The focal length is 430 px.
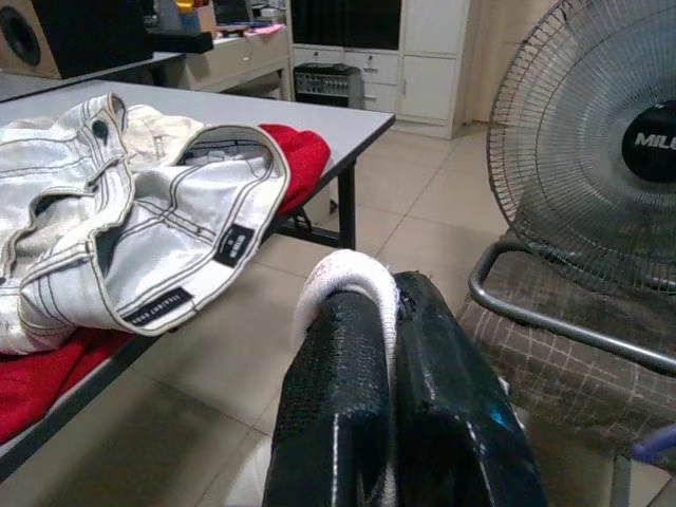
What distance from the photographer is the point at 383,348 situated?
0.232 feet

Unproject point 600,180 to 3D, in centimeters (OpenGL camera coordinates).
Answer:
(38.2, 11.8, -62.5)

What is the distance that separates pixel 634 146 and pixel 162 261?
0.608 meters

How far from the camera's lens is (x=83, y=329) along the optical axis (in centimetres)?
28.3

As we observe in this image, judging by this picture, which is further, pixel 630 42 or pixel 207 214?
pixel 630 42

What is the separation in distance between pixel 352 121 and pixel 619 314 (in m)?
0.576

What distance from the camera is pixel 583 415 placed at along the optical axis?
2.295 feet

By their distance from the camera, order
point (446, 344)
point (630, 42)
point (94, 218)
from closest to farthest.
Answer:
point (446, 344) → point (94, 218) → point (630, 42)

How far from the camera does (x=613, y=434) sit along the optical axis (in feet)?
2.260

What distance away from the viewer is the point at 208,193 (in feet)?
1.250

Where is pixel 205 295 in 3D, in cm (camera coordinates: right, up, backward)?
(-10.5, -2.7, -33.4)

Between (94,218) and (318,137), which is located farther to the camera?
(318,137)

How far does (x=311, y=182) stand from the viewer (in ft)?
1.556

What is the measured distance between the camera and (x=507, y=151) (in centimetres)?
70.5

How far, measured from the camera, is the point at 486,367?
0.068 m

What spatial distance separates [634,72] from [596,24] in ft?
0.261

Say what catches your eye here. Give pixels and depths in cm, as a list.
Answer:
- white garment (349, 283): 8.3 cm

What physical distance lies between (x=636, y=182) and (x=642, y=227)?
0.257 feet
